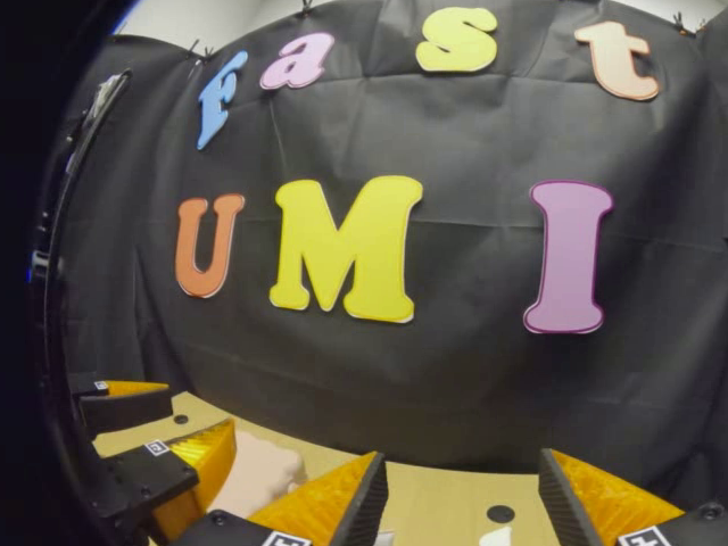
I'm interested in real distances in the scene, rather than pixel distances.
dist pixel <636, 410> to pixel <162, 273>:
137.0 centimeters
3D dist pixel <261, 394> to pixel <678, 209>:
110.7 centimeters
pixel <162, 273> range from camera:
108.7 centimeters
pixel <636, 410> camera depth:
57.9 centimeters
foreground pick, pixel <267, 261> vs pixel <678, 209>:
pixel <678, 209>
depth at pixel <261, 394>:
91.6 centimeters
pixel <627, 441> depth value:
58.3 centimeters
